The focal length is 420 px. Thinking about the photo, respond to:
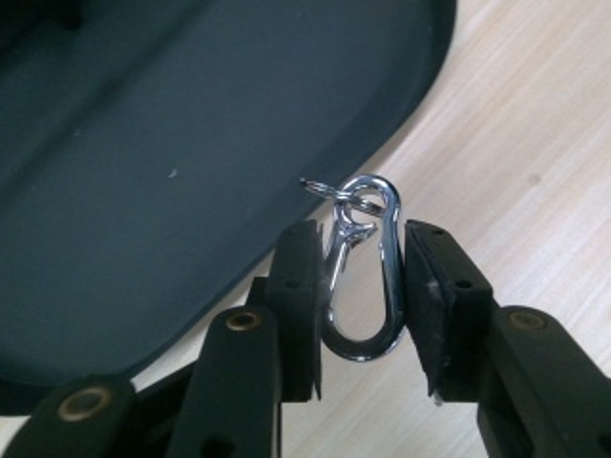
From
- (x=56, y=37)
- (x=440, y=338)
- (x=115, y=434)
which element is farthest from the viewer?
(x=56, y=37)

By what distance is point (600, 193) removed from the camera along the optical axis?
8.28 inches

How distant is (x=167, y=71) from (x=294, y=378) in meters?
0.173

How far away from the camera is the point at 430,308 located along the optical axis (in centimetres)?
8.0

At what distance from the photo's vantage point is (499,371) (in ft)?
0.220

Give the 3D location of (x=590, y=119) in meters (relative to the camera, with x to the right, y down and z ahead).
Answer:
(0.149, -0.058, 0.209)

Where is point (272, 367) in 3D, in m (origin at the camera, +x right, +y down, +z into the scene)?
(-0.005, 0.020, 0.060)

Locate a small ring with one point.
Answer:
(325,187)

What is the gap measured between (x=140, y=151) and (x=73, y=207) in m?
0.041

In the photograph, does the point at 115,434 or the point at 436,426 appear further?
the point at 436,426

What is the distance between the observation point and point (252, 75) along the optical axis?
0.660ft

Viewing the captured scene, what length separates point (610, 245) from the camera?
21.1cm

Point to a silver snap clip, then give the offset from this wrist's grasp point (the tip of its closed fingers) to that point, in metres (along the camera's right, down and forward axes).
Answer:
(359, 273), offset (0.013, 0.015, 0.094)

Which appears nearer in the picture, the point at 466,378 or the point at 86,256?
the point at 466,378

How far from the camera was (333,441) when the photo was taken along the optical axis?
208 millimetres

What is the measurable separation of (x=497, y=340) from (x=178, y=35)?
19.5 centimetres

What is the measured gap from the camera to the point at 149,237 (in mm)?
201

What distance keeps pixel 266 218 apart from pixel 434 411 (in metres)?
0.131

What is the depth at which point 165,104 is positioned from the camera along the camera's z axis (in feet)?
0.656
